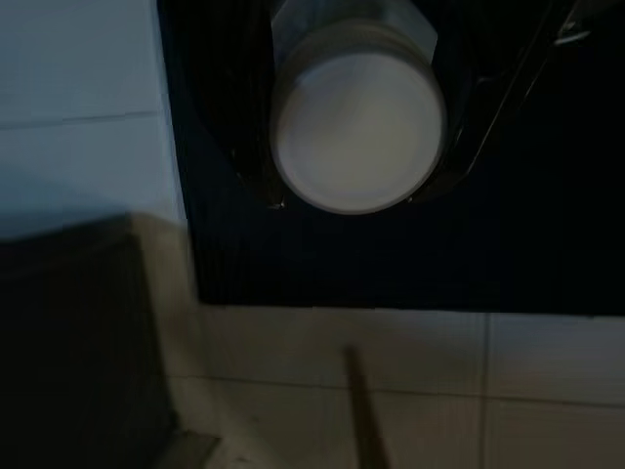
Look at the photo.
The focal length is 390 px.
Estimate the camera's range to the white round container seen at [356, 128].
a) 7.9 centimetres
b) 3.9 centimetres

a

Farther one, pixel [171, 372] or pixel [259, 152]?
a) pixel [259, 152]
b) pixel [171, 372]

b

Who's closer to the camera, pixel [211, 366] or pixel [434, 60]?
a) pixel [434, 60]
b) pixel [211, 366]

a

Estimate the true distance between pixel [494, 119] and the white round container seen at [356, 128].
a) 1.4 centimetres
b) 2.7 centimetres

b

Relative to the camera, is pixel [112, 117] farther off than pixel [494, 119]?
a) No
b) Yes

b

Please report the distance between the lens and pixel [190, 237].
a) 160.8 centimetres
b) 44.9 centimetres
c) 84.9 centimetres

c

